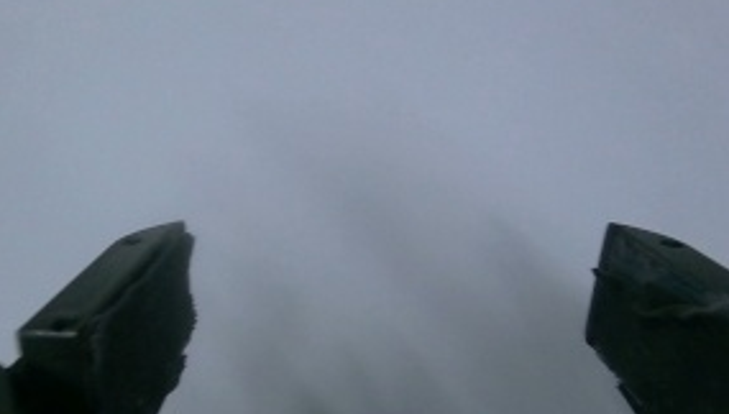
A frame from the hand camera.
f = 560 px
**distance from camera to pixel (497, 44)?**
Pixel (497, 44) sits about 20.6 cm away.

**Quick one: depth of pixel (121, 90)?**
Roughly 19.3 cm from the viewpoint.

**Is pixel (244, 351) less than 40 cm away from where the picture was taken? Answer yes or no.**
Yes

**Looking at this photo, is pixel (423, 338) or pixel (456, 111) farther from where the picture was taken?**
I'd go with pixel (456, 111).

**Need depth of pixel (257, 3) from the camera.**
It's 21.7 cm away.

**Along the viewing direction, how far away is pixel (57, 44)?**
Looks like 20.5 cm.

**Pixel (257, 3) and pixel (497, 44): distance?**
It comes to 9.3 cm.

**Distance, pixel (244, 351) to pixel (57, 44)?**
It's about 14.3 cm.

